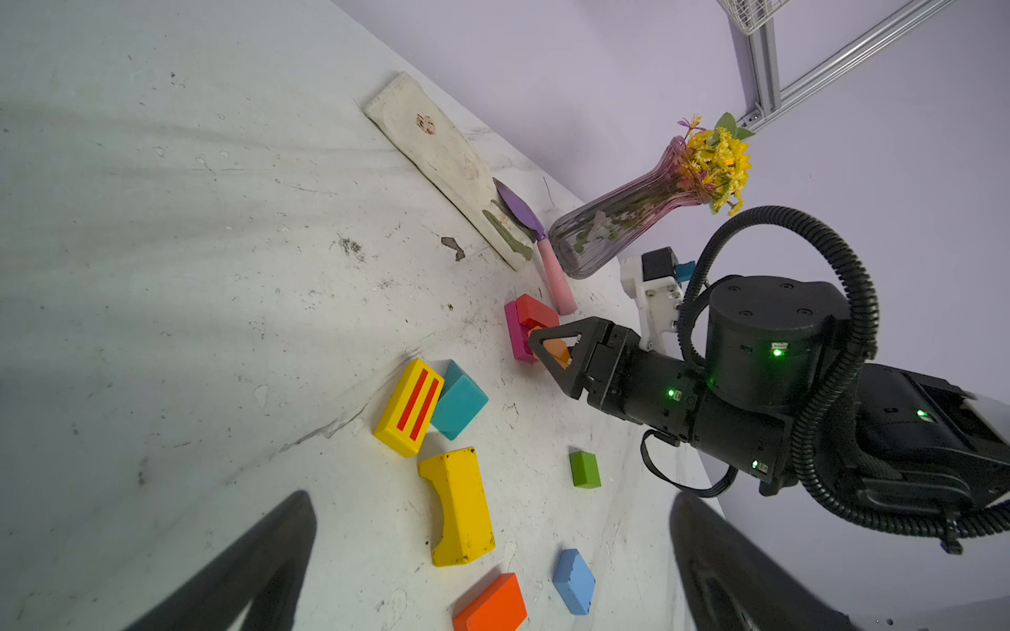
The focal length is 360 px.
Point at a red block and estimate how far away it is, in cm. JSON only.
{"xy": [496, 612], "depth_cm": 22.4}
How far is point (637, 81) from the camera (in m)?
0.622
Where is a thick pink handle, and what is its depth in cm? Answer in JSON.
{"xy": [566, 303], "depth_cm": 48.3}
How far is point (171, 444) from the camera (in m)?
0.156
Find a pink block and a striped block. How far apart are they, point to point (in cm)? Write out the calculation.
Pink block: pixel (517, 332), depth ≈ 37.9 cm
Striped block: pixel (401, 430), depth ≈ 22.5 cm
Difference across the image ≈ 9.6 cm
Depth difference = 37.9 - 22.5 = 15.4 cm
Total distance = √(difference across the image² + depth difference²) = √(9.6² + 15.4²) = 18.1 cm
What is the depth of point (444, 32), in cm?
47.0
